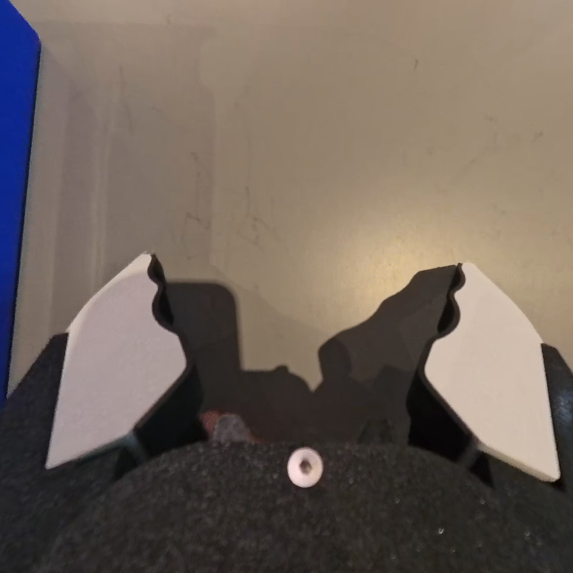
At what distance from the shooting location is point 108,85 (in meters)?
0.14

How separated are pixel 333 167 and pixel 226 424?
0.12 meters

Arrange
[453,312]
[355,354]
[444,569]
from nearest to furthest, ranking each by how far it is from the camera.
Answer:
[444,569] < [453,312] < [355,354]

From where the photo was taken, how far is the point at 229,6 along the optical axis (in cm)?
14.2

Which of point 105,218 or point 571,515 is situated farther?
point 105,218

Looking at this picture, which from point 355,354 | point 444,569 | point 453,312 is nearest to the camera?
point 444,569

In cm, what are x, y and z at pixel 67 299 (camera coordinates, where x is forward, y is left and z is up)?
(14.2, 9.9, -0.5)

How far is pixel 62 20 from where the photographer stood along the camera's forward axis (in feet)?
0.49

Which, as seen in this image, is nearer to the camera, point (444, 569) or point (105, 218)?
point (444, 569)

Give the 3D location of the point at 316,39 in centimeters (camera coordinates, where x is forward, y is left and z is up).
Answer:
(13.9, -1.6, 12.7)

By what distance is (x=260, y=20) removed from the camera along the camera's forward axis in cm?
14.1

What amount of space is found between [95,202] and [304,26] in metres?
0.14

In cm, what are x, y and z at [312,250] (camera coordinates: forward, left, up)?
(13.5, -1.3, 1.8)

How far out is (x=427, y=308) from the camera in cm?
13.0

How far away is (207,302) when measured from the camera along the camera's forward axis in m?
0.14

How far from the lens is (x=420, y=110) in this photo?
133 millimetres

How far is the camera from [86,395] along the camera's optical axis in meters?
0.07

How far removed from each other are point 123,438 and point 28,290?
123 mm

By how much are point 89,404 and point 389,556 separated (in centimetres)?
6.3

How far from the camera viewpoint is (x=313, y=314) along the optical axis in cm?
13.4

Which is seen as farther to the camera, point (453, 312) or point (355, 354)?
point (355, 354)

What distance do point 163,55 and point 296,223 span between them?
0.11m

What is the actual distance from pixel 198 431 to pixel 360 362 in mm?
78
